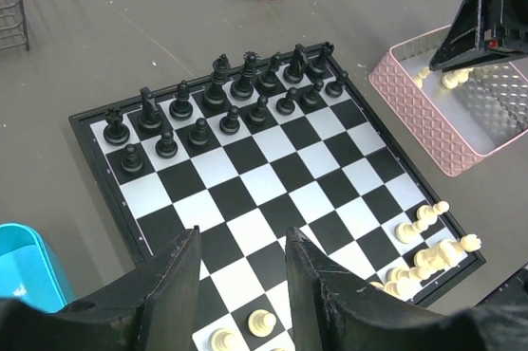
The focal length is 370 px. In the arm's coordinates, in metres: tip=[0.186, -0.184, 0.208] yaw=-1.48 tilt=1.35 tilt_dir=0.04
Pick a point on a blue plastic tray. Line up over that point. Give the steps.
Blue plastic tray: pixel (5, 262)
Where the gripper would land: (193, 313)
Gap right in the image ~ -0.158 m
Gap up in the image ~ 0.032 m
Image right, in the arm's axes = (cos(yaw), sin(yaw)) = (cos(-1.48), sin(-1.48)) = (0.091, -0.996)
Image up, in the arm's axes = (-sin(yaw), cos(yaw)) = (0.996, 0.091)
Move = gap right * image right + gap up * image up = -0.158 * (0.091, -0.996) + 0.032 * (0.996, 0.091) = (0.017, 0.160) m
Target = tip + move = (0.186, -0.184) + (0.017, 0.160) = (0.203, -0.024) m
Length of the move = sqrt(0.017**2 + 0.160**2) = 0.161 m
Lined up before moving (within 0.02 m)? 0.161 >= 0.02, so no
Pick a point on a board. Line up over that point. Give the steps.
Board: pixel (322, 170)
Where the gripper would land: (193, 313)
Gap right in the image ~ 0.123 m
Gap up in the image ~ 0.143 m
Image right, in the arm's axes = (cos(yaw), sin(yaw)) = (cos(-1.48), sin(-1.48)) = (0.091, -0.996)
Image up, in the arm's axes = (-sin(yaw), cos(yaw)) = (0.996, 0.091)
Move = gap right * image right + gap up * image up = 0.123 * (0.091, -0.996) + 0.143 * (0.996, 0.091) = (0.154, -0.109) m
Target = tip + move = (0.186, -0.184) + (0.154, -0.109) = (0.340, -0.293) m
Length of the move = sqrt(0.154**2 + (-0.109)**2) = 0.189 m
Lined up before moving (within 0.02 m)? 0.189 >= 0.02, so no
